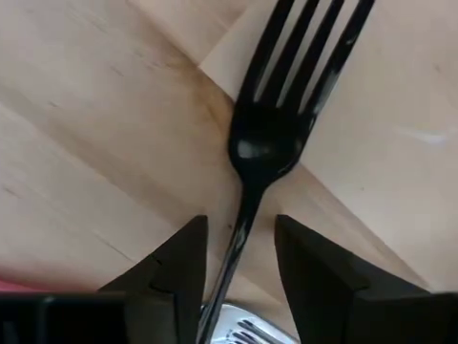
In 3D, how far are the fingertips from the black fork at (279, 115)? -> 4.2 cm
